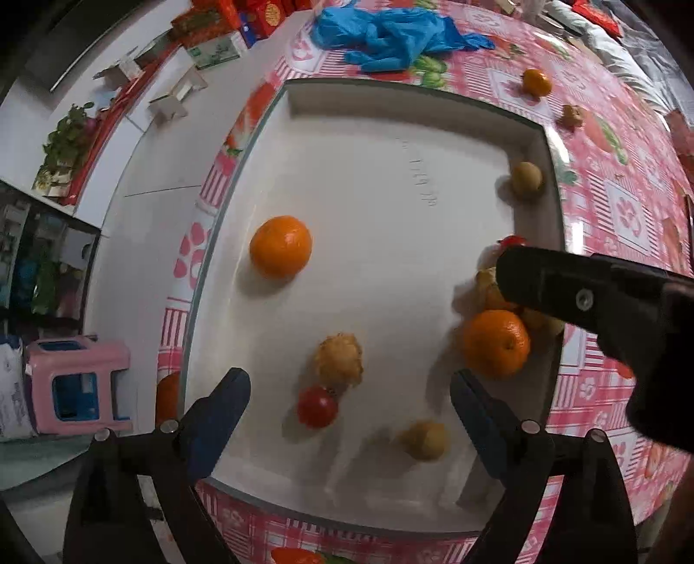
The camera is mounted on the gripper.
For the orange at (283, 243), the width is 3.6 cm.
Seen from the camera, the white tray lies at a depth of 16.9 cm.
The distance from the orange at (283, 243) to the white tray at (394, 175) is 9.2 cm.
